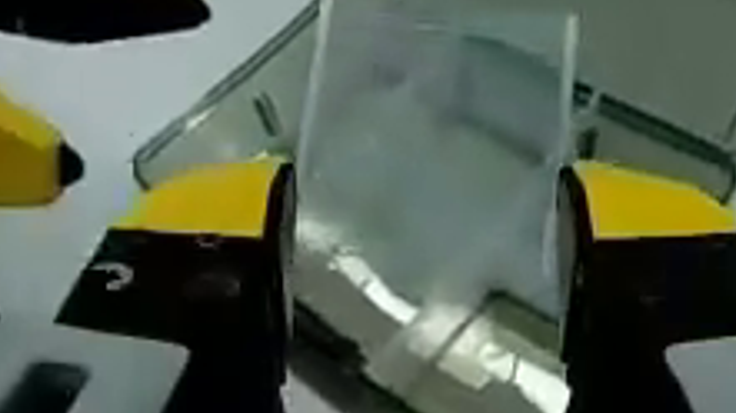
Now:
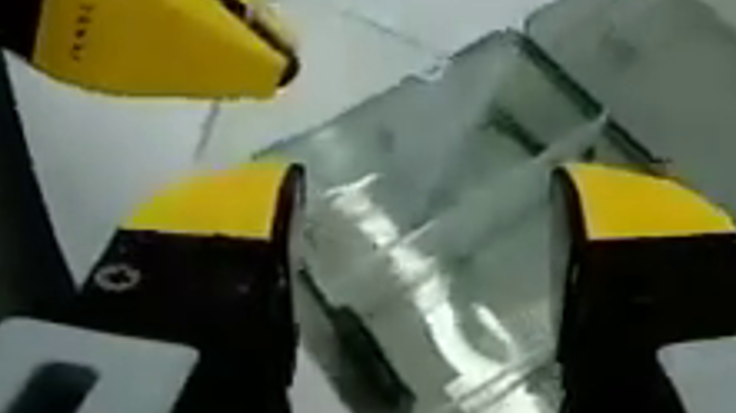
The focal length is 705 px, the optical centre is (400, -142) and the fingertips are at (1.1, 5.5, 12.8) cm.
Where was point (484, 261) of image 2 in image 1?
[397, 216]
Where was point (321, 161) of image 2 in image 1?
[213, 146]
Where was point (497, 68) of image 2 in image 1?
[347, 12]
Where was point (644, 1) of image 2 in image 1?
out of view
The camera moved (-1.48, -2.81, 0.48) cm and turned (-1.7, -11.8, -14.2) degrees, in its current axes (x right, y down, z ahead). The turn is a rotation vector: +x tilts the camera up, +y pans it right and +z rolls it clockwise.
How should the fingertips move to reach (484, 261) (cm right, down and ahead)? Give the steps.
Same point in image 1: (397, 216)
Lens distortion: too large to triangulate
Depth ≈ 22.9 cm
Right of the camera ≈ 3.1 cm
Down from the camera ≈ 14.9 cm
From the fingertips = (right, down, depth) - fingertips = (3.1, 14.9, 22.9) - (1.1, 5.5, 12.8) = (2.0, 9.4, 10.1) cm
Between the fingers? no
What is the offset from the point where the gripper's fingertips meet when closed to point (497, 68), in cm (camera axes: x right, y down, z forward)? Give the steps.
Same point in image 1: (347, 12)
Lens distortion: too large to triangulate
Depth ≈ 26.3 cm
Right of the camera ≈ 3.8 cm
Down from the camera ≈ 8.1 cm
From the fingertips = (right, down, depth) - fingertips = (3.8, 8.1, 26.3) - (1.1, 5.5, 12.8) = (2.7, 2.6, 13.5) cm
Between the fingers? no
